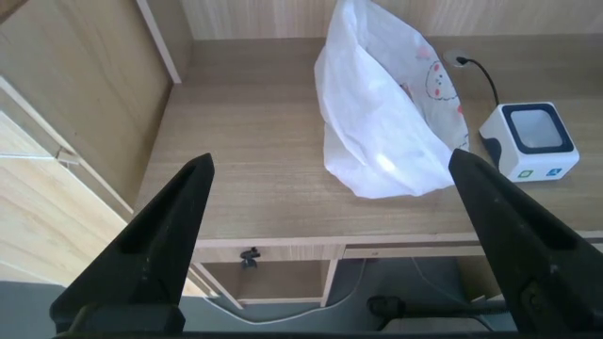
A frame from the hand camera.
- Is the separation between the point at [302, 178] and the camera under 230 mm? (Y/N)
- N
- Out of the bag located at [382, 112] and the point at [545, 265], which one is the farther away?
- the bag located at [382, 112]
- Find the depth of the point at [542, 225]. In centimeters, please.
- roughly 8.6 cm
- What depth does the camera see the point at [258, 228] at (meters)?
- roughly 0.425 m
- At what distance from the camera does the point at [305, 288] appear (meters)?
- roughly 0.927 m
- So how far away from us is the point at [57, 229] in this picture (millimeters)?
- roughly 550 mm
